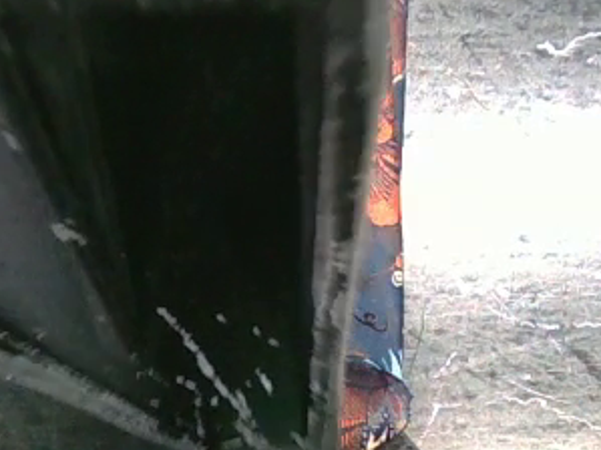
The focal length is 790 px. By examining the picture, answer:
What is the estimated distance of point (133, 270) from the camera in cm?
6.9

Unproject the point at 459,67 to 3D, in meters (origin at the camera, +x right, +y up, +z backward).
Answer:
(0.030, 0.030, -0.153)

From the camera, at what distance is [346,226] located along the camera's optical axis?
0.063m

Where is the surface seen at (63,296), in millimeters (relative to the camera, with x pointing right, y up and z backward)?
(-22, -7, -73)

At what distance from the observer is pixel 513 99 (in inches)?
6.05

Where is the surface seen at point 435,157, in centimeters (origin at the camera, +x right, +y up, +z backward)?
(2.6, 1.3, -15.3)

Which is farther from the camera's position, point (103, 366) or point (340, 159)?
point (103, 366)

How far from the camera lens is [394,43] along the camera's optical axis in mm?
154

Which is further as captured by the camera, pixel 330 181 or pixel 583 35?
pixel 583 35

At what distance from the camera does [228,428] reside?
92 millimetres

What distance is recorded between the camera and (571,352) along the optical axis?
0.154m

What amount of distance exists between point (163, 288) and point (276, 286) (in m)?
0.010

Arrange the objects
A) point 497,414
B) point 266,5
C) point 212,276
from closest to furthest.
point 266,5 < point 212,276 < point 497,414

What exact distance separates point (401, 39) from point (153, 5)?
0.112 meters

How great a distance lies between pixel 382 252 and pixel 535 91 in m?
0.043

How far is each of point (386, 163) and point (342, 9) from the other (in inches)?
4.17

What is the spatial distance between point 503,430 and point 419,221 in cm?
4.5

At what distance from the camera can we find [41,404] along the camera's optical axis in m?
0.150

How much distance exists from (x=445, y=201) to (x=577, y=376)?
44 mm

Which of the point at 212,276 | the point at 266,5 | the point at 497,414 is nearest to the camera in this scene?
the point at 266,5

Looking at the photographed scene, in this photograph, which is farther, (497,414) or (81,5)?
(497,414)

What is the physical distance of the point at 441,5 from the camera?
0.153 m

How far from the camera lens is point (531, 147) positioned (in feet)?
0.504
